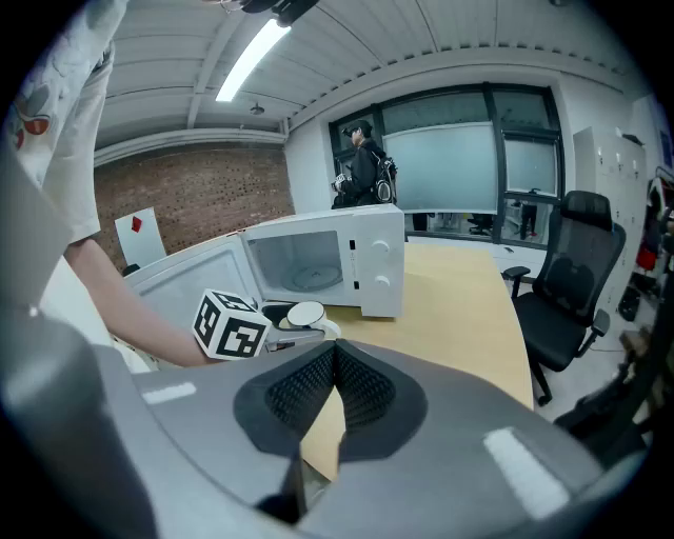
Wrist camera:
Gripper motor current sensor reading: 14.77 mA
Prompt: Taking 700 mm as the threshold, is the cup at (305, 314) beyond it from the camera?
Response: No.

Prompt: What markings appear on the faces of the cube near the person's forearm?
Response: The faces of the cube bear black-and-white square patterns resembling fiducial markers.

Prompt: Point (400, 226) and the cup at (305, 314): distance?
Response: The distance separating point (400, 226) and the cup at (305, 314) is roughly 242 mm.

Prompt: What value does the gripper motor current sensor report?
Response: The gripper motor current sensor reports a value of 14.77 mA.

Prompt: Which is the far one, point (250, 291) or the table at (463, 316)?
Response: Checking point (250, 291) against the table at (463, 316), the farther from the camera turns out to be point (250, 291).

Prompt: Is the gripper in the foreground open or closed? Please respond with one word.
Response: Closed

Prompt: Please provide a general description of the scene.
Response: The photo shows an indoor room in which a white microwave with its door open stands on a light wooden table. A person's arm extends in from the left near a cube with printed markers and a white cup, while another person wearing dark clothing is visible behind the microwave. A black office chair stands to the right, and windows and a brick wall are visible in the background.

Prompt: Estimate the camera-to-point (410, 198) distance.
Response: Looking through the camera, point (410, 198) is about 2147 mm away.

